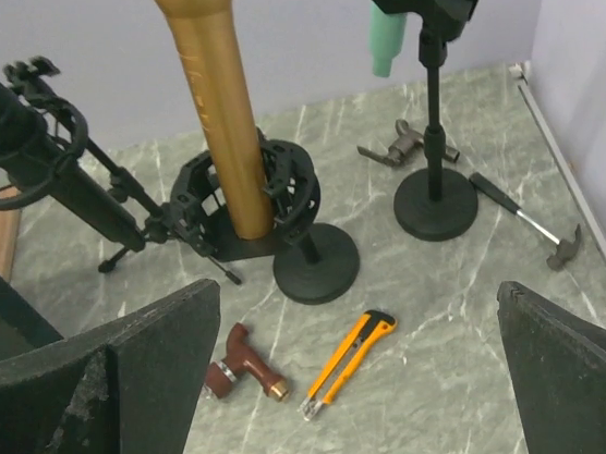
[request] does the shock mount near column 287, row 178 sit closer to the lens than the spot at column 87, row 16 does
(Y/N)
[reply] Y
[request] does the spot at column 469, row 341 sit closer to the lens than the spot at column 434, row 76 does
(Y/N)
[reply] N
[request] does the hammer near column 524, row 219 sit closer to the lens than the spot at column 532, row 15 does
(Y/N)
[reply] Y
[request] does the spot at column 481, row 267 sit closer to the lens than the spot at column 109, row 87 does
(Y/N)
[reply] Y
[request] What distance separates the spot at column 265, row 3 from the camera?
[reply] 618 mm
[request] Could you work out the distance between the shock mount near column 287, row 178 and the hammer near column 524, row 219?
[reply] 373 mm
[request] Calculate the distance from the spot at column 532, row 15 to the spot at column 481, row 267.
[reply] 388 mm
